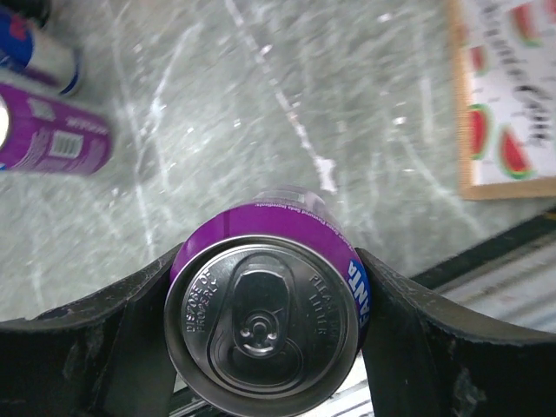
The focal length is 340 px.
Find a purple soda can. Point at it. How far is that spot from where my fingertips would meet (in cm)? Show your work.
Where the fingertips would meet: at (279, 253), depth ≈ 14.9 cm
Purple soda can: at (49, 135), depth ≈ 25.7 cm
Ahead = object depth - fingertip depth = 25.7 - 14.9 = 10.8 cm
Right of the fingertips ≈ -17.5 cm
Down from the fingertips ≈ -7.7 cm
Distance = √(ahead² + right² + down²) = √(10.8² + (-17.5)² + (-7.7)²) = 22.0 cm
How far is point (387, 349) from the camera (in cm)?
4.6
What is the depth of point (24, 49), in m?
0.27
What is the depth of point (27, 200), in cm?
35.6
